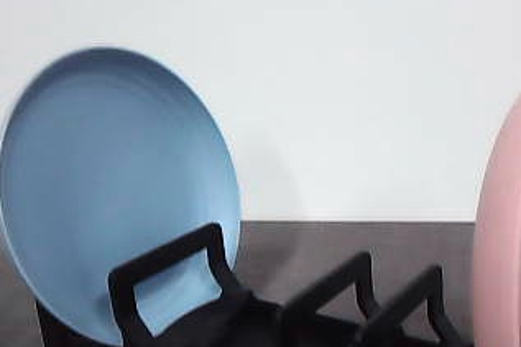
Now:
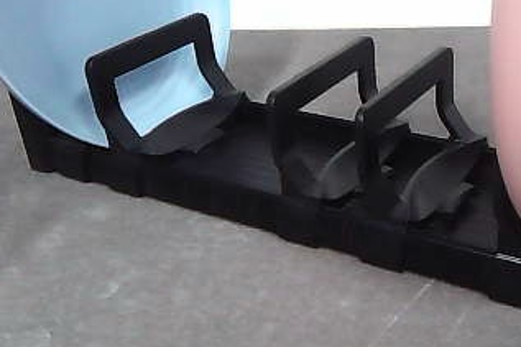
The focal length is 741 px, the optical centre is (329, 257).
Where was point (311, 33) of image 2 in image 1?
[312, 226]
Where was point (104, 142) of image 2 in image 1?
[119, 342]
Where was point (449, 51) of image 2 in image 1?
[438, 269]
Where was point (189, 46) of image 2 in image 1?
[202, 250]
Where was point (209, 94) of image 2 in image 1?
[218, 292]
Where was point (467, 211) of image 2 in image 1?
out of view
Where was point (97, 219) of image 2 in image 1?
out of view
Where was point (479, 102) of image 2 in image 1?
[468, 301]
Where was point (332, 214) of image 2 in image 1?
out of view
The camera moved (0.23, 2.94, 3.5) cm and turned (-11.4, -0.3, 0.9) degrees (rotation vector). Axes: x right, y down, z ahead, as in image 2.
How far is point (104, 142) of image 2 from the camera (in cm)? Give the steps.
Match in image 1: (119, 342)
Lens distortion: small
Corrected for the turn = (119, 342) rotated by (11.4, 0.3, -0.9) degrees = (124, 197)
Shift in y = 197 - 142 = 55 px
Pixels from centre = 197 - 257 = -60 px
Depth = (focal length · move down - pixels from centre · move ahead) / shift = (741 · 2.94 - (-60) · 3.5) / 55 = (2178.54 - (-210)) / 55 = 2388.54 / 55 = 43.4 cm
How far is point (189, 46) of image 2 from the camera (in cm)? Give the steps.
Match in image 1: (202, 250)
Lens distortion: small
Corrected for the turn = (202, 250) rotated by (11.4, 0.3, -0.9) degrees = (202, 102)
Shift in y = 102 - 46 = 56 px
Pixels from centre = 102 - 257 = -155 px
Depth = (focal length · move down - pixels from centre · move ahead) / shift = (741 · 2.94 - (-155) · 3.5) / 56 = (2178.54 - (-542.5)) / 56 = 2721.04 / 56 = 48.6 cm
